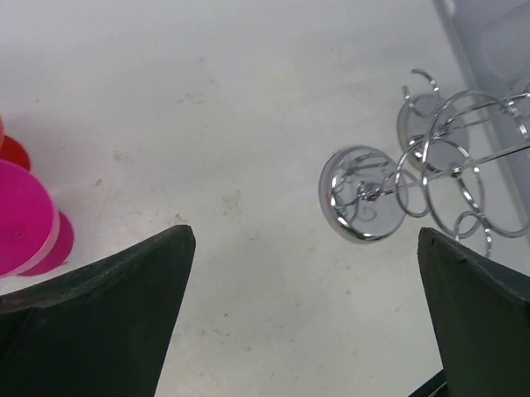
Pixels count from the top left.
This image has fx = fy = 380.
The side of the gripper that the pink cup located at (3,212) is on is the left.
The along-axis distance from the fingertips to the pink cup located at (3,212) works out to 6cm.
